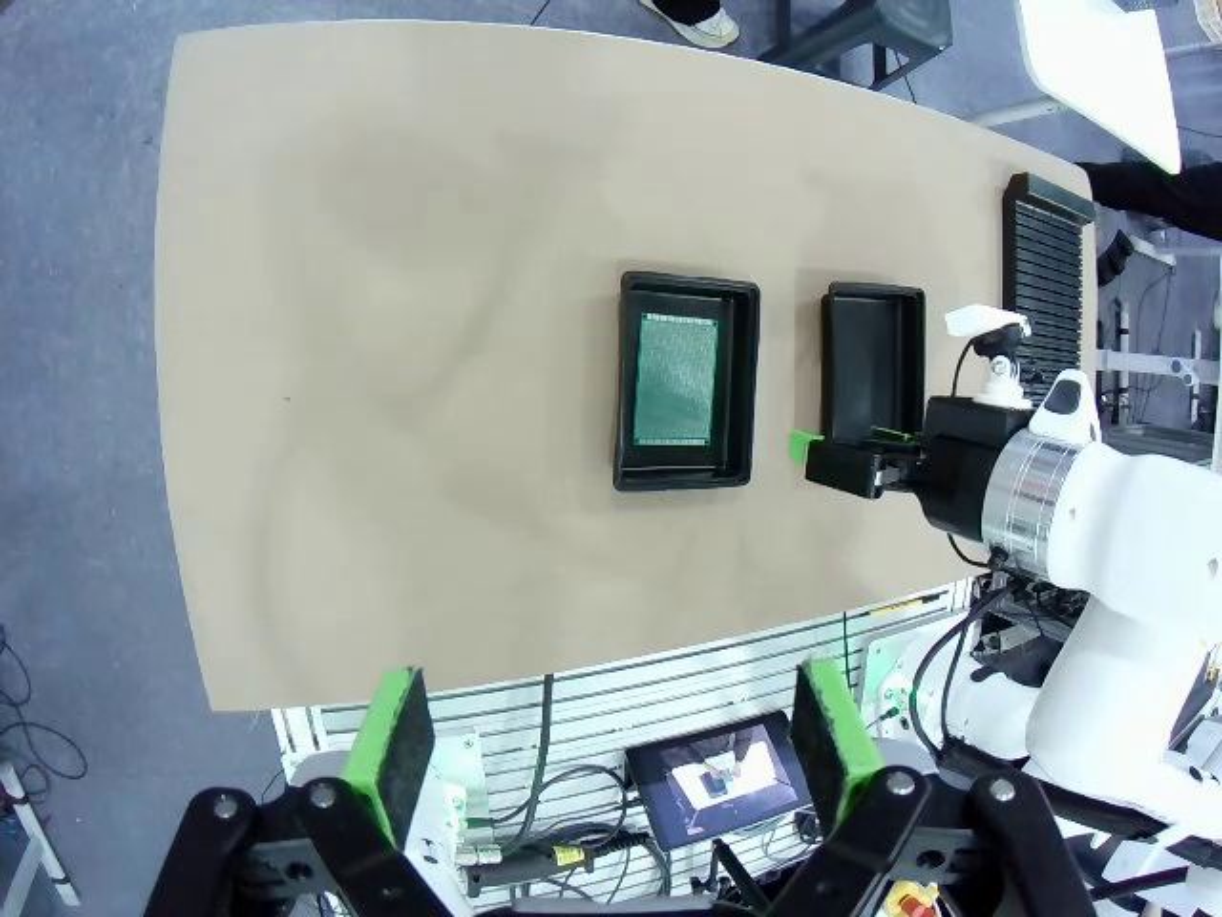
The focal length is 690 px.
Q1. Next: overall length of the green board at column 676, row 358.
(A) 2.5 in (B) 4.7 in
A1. B

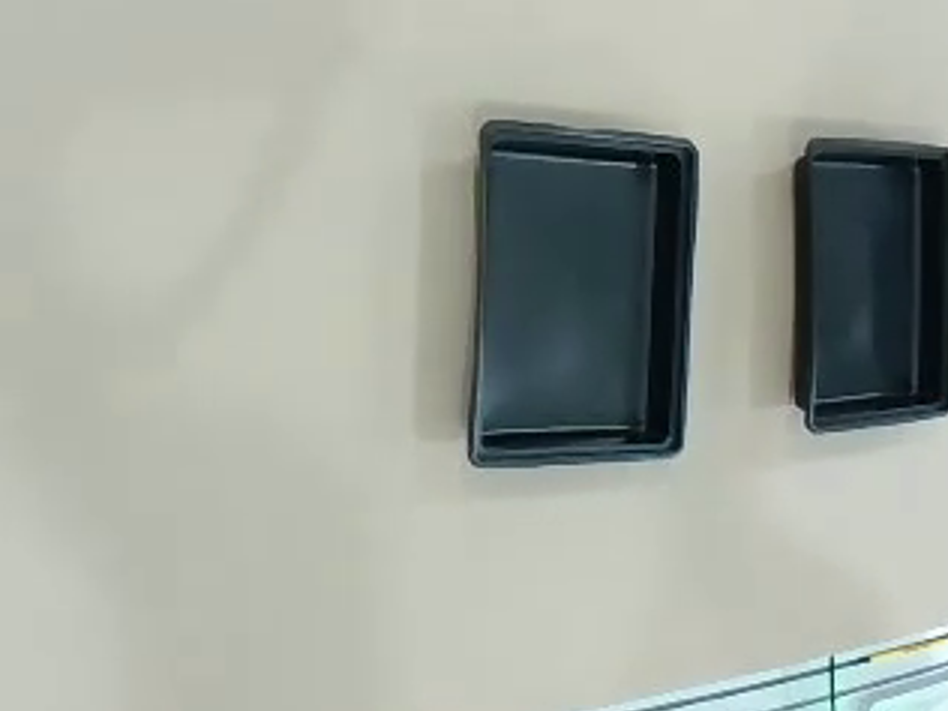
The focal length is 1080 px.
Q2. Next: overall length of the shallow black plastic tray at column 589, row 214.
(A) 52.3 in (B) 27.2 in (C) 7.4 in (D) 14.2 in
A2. C

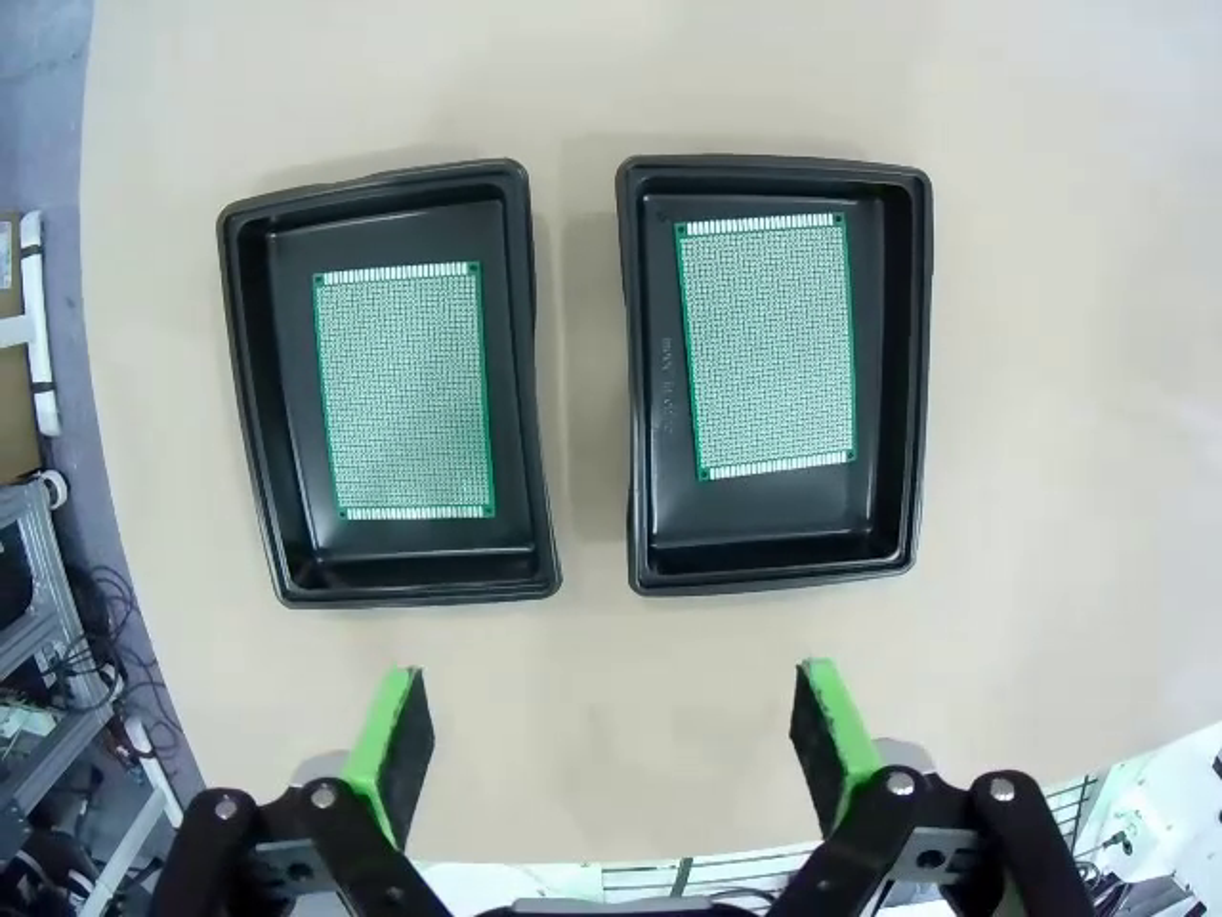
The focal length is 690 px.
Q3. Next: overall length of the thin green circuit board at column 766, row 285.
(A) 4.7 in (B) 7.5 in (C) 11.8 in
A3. A

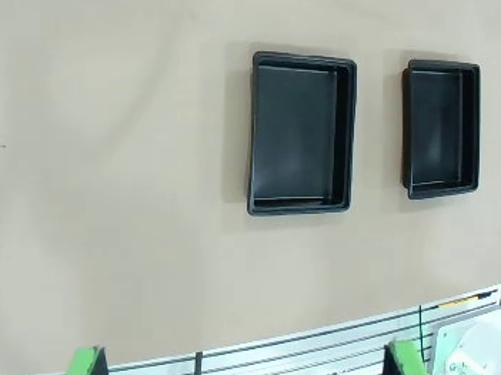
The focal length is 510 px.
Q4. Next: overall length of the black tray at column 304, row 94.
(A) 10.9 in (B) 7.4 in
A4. B

